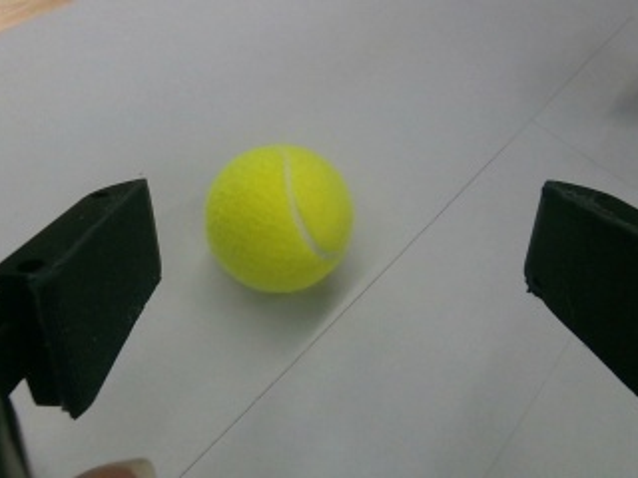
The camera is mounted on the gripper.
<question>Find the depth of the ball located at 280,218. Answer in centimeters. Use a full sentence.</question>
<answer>Measured from the camera, the ball located at 280,218 is 17.0 centimeters away.</answer>
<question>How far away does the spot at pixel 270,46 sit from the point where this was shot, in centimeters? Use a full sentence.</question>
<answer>Seen from the camera, the spot at pixel 270,46 lies at a depth of 30.9 centimeters.</answer>
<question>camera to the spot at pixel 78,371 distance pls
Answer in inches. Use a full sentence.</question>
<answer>The spot at pixel 78,371 appears at a camera distance of 2.7 inches.</answer>
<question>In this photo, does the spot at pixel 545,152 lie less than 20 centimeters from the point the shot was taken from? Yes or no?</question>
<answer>no</answer>
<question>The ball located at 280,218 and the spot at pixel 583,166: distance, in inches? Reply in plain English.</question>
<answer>Straight-line distance, the ball located at 280,218 to the spot at pixel 583,166: 8.9 inches.</answer>
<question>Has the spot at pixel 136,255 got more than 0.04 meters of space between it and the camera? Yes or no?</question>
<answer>yes</answer>
